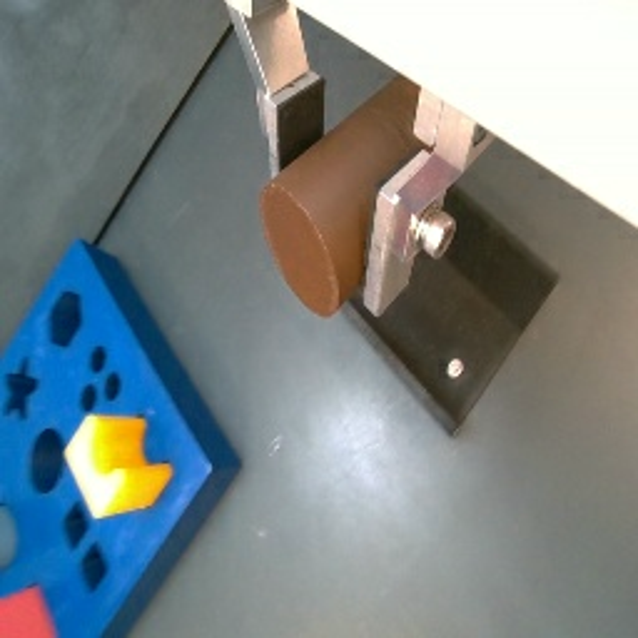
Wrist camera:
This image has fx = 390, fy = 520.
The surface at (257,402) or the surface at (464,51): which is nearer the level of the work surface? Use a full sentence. The one that's lower is the surface at (257,402).
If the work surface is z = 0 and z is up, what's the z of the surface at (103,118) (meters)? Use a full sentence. The surface at (103,118) is 0.044 m above the work surface.
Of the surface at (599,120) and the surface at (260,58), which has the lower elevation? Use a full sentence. The one that's lower is the surface at (260,58).
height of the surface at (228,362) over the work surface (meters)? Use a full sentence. The surface at (228,362) is 0.000 m above the work surface.
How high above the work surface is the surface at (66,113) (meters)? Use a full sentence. Measured up from the work surface, the surface at (66,113) is at 0.065 m.
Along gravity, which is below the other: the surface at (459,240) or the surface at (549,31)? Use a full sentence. The one that's lower is the surface at (459,240).
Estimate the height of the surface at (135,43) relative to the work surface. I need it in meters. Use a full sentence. The surface at (135,43) is 0.051 m above the work surface.
